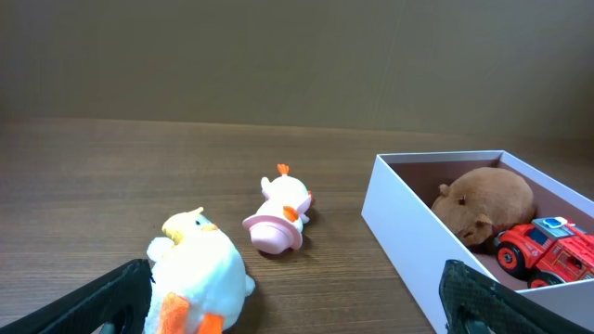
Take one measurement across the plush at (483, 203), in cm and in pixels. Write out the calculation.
Actual span: about 7.2 cm
Opposite edges: (469, 172), (497, 232)
Span in the image = sqrt((497 - 469)^2 + (232 - 172)^2) = 66 px
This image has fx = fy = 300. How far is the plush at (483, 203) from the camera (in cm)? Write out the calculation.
Depth = focal length * actual span / span in the image = 300 * 7.2 / 66 = 32.7 cm
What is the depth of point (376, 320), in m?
0.269
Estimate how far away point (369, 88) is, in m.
0.609
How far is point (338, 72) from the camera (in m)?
0.586
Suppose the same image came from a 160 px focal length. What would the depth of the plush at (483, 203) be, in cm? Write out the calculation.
Depth = focal length * actual span / span in the image = 160 * 7.2 / 66 = 17.5 cm
